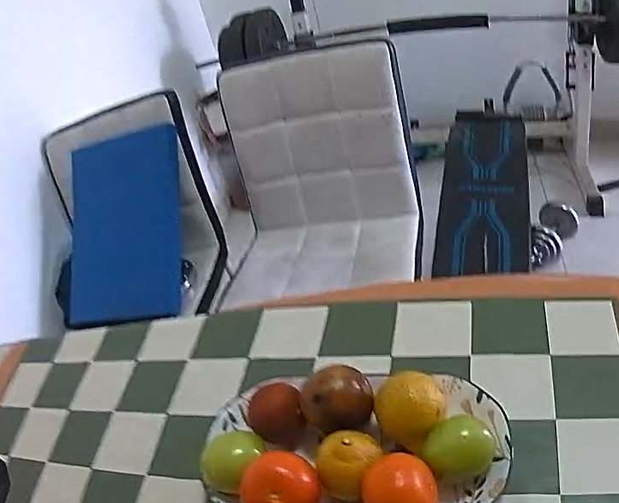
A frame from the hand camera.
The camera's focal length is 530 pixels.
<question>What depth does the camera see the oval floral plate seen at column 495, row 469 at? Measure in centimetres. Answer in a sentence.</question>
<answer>In this image, the depth of the oval floral plate seen at column 495, row 469 is roughly 38.0 cm.</answer>
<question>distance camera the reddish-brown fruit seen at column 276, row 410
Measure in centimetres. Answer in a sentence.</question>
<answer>The estimated depth of the reddish-brown fruit seen at column 276, row 410 from the camera is 44.4 cm.</answer>
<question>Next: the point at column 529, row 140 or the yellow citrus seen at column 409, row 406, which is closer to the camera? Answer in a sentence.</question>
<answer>Between the point at column 529, row 140 and the yellow citrus seen at column 409, row 406, the lens is nearest to the yellow citrus seen at column 409, row 406.</answer>
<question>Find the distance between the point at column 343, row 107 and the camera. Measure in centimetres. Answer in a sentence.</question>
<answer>Relative to the camera, the point at column 343, row 107 sits at a depth of 112.5 cm.</answer>
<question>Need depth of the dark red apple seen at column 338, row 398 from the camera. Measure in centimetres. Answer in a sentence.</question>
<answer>The estimated depth of the dark red apple seen at column 338, row 398 from the camera is 42.4 cm.</answer>
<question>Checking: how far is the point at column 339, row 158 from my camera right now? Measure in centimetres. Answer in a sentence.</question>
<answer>From the viewpoint of this photo, the point at column 339, row 158 is 119.1 cm away.</answer>
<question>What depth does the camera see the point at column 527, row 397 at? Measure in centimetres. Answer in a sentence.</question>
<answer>The camera is separated from the point at column 527, row 397 by 44.5 cm.</answer>
